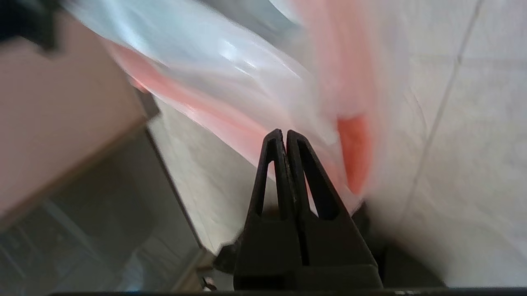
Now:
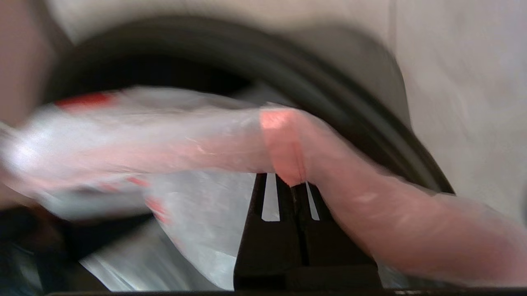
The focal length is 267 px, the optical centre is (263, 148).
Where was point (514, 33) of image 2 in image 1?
out of view
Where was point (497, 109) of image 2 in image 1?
out of view
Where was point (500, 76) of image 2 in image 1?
out of view
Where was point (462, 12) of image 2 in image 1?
out of view
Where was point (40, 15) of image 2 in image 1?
out of view
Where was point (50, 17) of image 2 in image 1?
out of view
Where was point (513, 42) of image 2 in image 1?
out of view
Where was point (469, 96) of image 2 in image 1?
out of view
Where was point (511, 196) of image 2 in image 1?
out of view
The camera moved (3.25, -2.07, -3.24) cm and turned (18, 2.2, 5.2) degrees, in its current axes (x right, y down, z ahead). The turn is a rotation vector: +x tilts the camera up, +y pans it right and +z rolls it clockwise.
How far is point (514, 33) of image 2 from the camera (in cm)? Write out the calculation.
Same point in image 1: out of view, so can't triangulate
Depth by eye ≈ 30.6 cm
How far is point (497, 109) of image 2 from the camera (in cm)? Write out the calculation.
Same point in image 1: out of view, so can't triangulate
Depth by eye ≈ 34.0 cm
